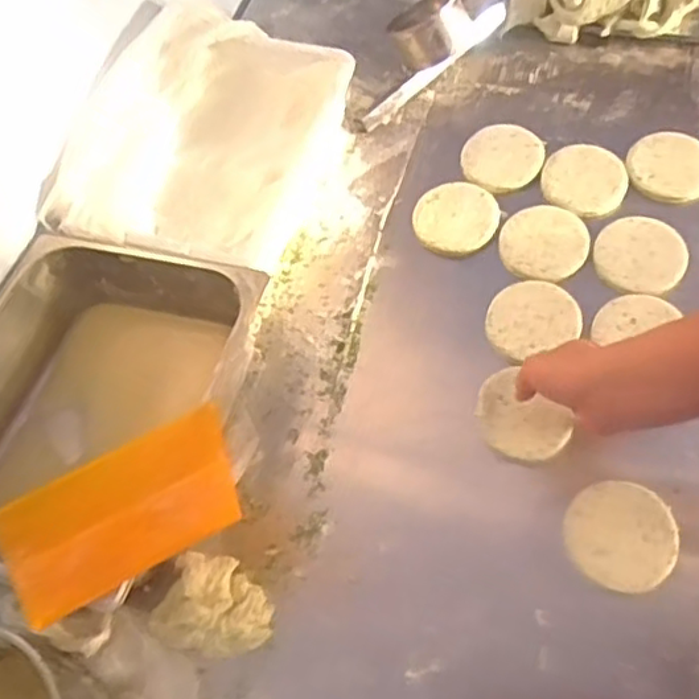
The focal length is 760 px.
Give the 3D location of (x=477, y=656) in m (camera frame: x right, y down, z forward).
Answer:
(0.111, 0.262, 0.667)

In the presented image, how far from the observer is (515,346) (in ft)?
2.52

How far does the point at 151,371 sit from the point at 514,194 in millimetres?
464

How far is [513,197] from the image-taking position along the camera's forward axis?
85.5 cm

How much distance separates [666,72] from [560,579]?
2.119 feet

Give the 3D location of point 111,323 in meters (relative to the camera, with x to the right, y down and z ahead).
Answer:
(-0.265, -0.032, 0.885)

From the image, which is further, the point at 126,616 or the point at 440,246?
the point at 440,246

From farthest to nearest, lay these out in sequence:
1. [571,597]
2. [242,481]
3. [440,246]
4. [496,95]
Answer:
[496,95] > [440,246] > [242,481] > [571,597]

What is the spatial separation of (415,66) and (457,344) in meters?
0.39

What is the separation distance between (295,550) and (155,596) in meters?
0.12

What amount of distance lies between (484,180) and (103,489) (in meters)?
0.52

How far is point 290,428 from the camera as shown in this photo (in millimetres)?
785

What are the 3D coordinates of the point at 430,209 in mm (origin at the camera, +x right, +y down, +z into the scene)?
(93, -162, 863)

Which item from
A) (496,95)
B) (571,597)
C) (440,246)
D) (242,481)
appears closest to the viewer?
(571,597)

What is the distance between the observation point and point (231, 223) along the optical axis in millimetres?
1046

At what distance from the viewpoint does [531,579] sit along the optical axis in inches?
26.82

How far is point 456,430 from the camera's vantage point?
30.20 inches

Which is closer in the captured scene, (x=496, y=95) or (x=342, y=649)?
(x=342, y=649)

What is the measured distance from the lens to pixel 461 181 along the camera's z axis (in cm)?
87.6

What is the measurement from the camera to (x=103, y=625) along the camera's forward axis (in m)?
0.68

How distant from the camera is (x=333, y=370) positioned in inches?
32.08

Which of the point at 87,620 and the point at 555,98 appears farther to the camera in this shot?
the point at 555,98

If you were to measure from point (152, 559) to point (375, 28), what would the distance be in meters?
0.76
